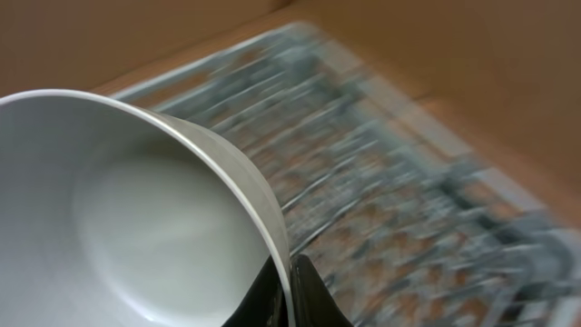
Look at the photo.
Query: Can you tell if the spot at (342, 283) is more than 7 in away from the camera?
Result: yes
Query: What's the distance from my viewpoint to the spot at (67, 44)? Tell me briefly.
Result: 16.4 in.
Query: Depth estimate for the spot at (19, 78), please. Tell me briefly.
Result: It's about 15.8 in away.
Query: Estimate, in the real 3D scene, the distance from the spot at (327, 174) to the spot at (19, 78). Tell me briefly.
Result: It's about 17.5 in.
Query: How far from the camera would you say the spot at (473, 19) is? Tell me briefly.
Result: Looks like 17.7 in.
Query: Distance of the spot at (467, 305) from the lens? Tell me briefly.
Result: Around 12.8 in.
Query: how far is it the spot at (473, 19) to the spot at (67, 44)
Tell me briefly.
Result: I get 23.8 in.
